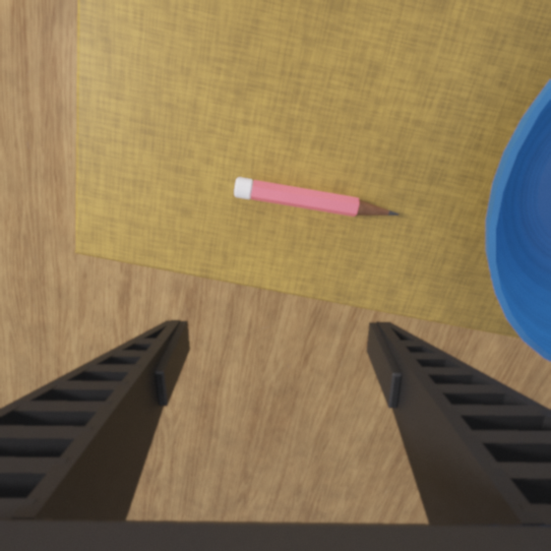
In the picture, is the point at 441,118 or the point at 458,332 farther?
the point at 458,332

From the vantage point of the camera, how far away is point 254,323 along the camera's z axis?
0.96m

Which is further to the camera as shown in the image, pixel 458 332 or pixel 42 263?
pixel 458 332

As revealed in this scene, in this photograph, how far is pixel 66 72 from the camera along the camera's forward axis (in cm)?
74.9

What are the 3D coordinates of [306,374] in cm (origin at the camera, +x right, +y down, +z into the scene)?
(7.9, 25.4, 101.3)

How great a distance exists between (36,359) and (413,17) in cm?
110.9

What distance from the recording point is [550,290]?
0.23m

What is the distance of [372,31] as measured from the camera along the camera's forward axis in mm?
194

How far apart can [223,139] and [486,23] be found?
0.464ft

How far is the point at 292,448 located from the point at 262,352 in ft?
1.07

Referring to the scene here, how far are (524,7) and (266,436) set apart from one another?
108.3 centimetres

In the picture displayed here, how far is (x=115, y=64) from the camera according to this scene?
20.1 centimetres

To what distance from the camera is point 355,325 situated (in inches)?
37.62

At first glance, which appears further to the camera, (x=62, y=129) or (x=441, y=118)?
(x=62, y=129)

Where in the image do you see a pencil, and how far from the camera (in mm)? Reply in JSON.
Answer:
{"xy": [306, 199], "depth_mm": 217}

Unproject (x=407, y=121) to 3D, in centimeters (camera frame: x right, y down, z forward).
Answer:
(7.0, -8.2, 21.0)

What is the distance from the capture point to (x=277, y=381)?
102.3 cm

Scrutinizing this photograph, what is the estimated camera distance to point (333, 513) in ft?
3.98
